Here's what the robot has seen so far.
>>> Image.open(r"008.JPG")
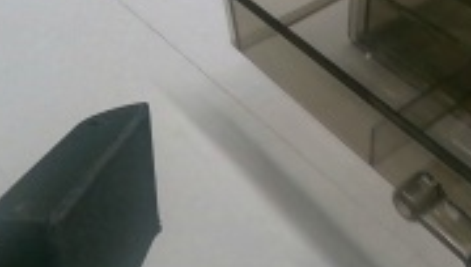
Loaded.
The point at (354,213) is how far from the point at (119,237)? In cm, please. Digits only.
13
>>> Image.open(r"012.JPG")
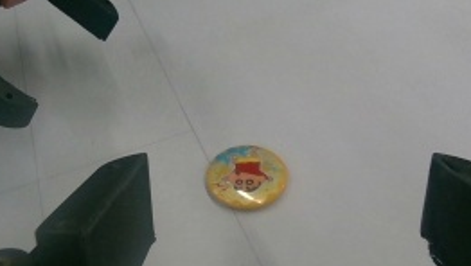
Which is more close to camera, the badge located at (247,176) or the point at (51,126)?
badge located at (247,176)
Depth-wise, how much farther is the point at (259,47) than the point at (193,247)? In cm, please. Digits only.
11
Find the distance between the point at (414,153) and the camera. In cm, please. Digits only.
22
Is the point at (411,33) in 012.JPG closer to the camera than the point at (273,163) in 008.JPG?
No.
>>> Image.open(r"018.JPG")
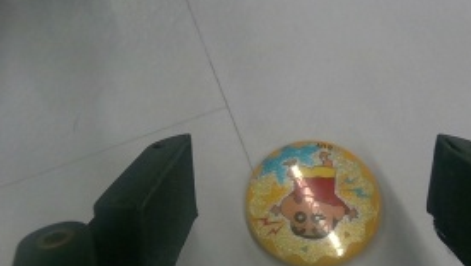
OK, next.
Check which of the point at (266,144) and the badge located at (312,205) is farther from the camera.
point at (266,144)
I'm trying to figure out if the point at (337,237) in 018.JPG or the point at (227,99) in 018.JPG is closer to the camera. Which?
point at (337,237) in 018.JPG
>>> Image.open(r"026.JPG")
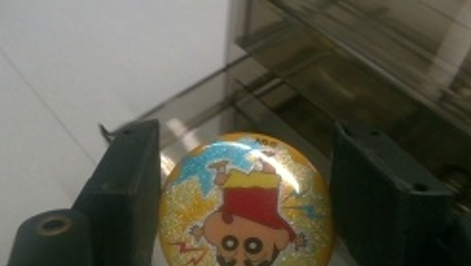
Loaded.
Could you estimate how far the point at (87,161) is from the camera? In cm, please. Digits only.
22
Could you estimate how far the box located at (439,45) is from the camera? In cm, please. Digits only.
14
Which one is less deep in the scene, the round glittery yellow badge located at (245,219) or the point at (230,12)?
round glittery yellow badge located at (245,219)
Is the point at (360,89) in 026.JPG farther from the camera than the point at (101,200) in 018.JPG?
Yes.
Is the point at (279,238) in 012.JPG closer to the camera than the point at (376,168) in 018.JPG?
No.
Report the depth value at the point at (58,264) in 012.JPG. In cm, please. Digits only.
7
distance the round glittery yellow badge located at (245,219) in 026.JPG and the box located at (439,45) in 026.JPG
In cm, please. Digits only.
10
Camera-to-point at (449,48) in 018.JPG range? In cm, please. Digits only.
14
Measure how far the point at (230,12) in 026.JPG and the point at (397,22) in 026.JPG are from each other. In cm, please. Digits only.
6
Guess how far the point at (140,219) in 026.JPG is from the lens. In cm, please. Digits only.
7
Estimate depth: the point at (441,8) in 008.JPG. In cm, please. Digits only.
21
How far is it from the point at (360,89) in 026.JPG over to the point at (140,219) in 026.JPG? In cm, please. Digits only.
9
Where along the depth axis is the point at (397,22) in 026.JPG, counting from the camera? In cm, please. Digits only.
15
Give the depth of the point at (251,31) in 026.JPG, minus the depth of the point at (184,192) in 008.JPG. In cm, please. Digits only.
-5
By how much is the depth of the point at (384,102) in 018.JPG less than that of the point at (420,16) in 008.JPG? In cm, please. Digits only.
9
